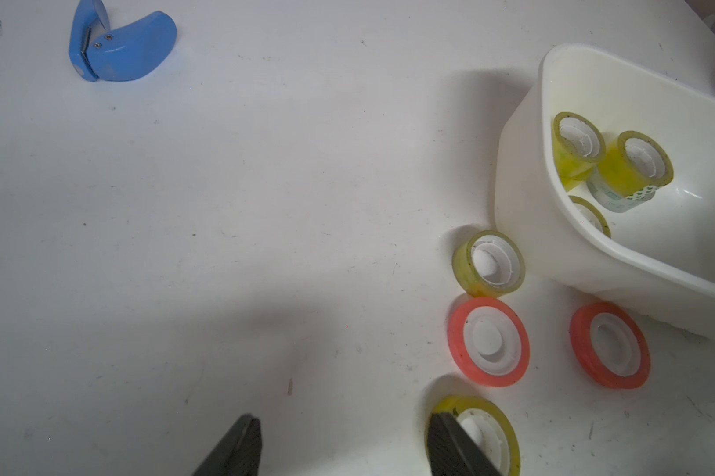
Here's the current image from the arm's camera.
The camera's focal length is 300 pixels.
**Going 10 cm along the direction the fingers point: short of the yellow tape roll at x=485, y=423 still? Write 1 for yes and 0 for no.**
0

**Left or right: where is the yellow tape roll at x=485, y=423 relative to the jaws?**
right

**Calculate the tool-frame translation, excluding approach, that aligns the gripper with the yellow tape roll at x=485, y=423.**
7.6 cm to the right, 6.1 cm down

